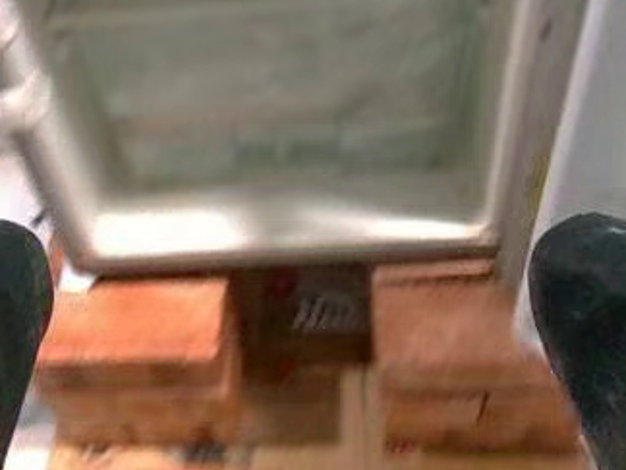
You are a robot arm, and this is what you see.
<question>From where this photo was taken, how far away is the spot at (49, 157)?</question>
<answer>0.687 m</answer>
<question>Is the spot at (594, 223) set back farther from the camera than the spot at (424, 173)?</question>
<answer>No</answer>
<question>Would you say the spot at (284, 393) or the spot at (116, 244) is farther from the camera?</question>
<answer>The spot at (284, 393)</answer>
<question>Of the two, the spot at (29, 333) and the spot at (51, 140), which is closest to the camera?</question>
<answer>The spot at (29, 333)</answer>
<question>If you measured straight from the spot at (49, 157) to the spot at (29, 333) with a ruler, what would you get?</question>
<answer>0.635 m</answer>
<question>How far is the spot at (594, 223) located from the spot at (424, 173)?</question>
<answer>0.749 m</answer>
